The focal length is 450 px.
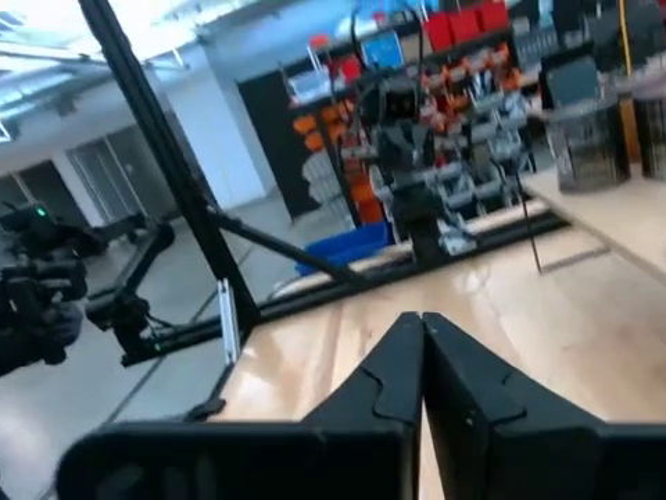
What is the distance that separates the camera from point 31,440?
2839mm

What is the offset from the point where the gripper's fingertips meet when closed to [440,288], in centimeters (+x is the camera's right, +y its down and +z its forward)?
(15.8, 4.4, 61.9)

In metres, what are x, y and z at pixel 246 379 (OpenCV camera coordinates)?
(-0.131, 0.199, 0.698)

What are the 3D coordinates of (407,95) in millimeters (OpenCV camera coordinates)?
(101, -208, 595)

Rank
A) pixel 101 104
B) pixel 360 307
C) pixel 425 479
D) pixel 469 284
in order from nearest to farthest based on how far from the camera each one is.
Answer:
pixel 425 479
pixel 469 284
pixel 360 307
pixel 101 104

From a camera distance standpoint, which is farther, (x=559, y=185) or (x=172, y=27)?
(x=172, y=27)

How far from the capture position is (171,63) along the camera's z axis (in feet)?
15.835

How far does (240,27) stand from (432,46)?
313.1 centimetres

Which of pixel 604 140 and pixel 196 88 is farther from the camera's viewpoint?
pixel 196 88

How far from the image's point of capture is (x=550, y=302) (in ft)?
1.863

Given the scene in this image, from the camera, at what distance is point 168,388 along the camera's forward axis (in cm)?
279.0

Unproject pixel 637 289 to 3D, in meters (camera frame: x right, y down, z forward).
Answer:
(0.378, 0.049, 0.518)

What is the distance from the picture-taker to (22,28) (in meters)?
3.920

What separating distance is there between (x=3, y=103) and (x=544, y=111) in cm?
500.4

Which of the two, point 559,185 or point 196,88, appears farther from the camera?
point 196,88

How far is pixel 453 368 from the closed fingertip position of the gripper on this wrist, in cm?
3.5

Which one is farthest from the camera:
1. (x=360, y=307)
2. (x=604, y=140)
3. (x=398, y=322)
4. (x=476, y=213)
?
(x=476, y=213)

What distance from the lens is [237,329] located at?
2.810 ft

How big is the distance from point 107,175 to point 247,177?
55.45 inches

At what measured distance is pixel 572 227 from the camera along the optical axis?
0.741 meters

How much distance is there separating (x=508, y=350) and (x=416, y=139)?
0.931 feet

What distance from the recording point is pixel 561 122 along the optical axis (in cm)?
45.5

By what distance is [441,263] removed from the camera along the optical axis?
2.608 ft

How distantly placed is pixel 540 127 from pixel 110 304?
209.4 cm

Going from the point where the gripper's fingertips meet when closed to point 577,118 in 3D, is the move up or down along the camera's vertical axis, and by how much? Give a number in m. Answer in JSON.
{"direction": "up", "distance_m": 0.156}

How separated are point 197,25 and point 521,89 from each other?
3.729 metres

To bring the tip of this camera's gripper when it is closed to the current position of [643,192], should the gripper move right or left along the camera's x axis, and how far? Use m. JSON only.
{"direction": "right", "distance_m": 0.289}
